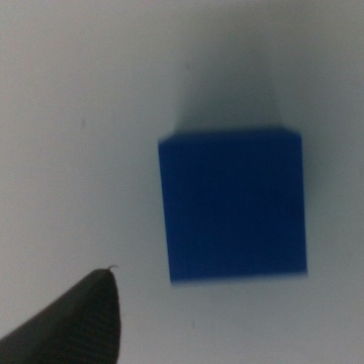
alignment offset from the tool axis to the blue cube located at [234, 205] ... left by 0.6 cm, then up by 0.6 cm
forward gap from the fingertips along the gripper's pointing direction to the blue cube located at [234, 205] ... 4.8 cm
